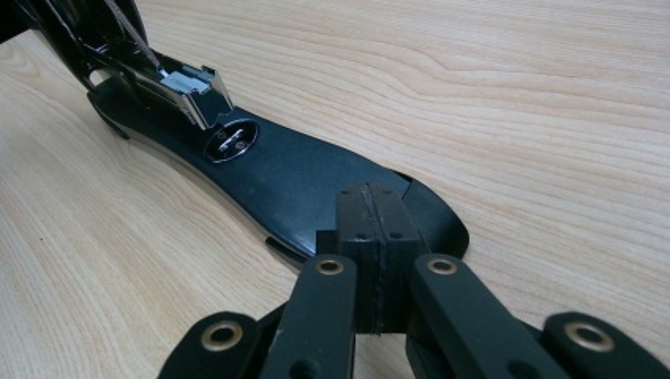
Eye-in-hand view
> Estimate, in the real 3D scene, the distance from the silver staple channel located at <190, 89> to point <56, 116>.
[A] 33.7 cm
[B] 17.3 cm
[C] 65.7 cm
B
> Need depth of the round metal anvil located at <236, 141> from the camera.
[A] 23.4 cm
[B] 15.4 cm
B
> Estimate the true distance between the round metal anvil located at <236, 141> and point <316, 24>.
[A] 14.0 cm
[B] 29.5 cm
A
> From where this photo was taken, how far away is point <594, 30>?
[A] 37.1 cm
[B] 18.1 cm
[C] 8.8 cm
B
> How far is point <594, 30> located from point <103, 209>?
[A] 27.0 cm
[B] 46.5 cm
A
